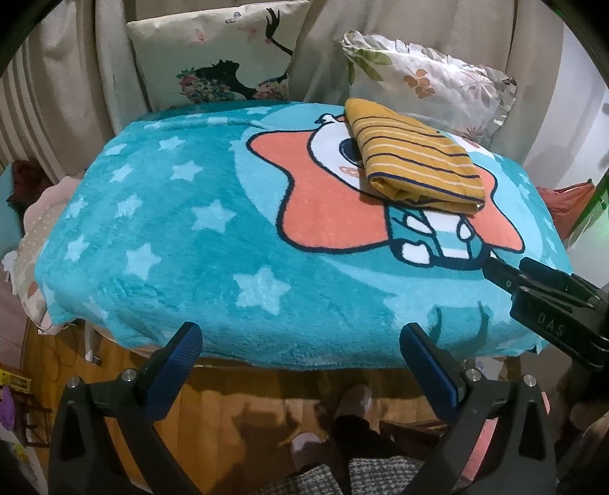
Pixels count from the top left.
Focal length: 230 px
Nearer to camera: the point at (204, 64), or the fleecy teal blanket seen at (160, 236)?
Answer: the fleecy teal blanket seen at (160, 236)
Nearer to camera: the point at (351, 92), or the point at (435, 138)?
Answer: the point at (435, 138)
Nearer to camera: the point at (361, 180), or the point at (310, 272)?
Answer: the point at (310, 272)
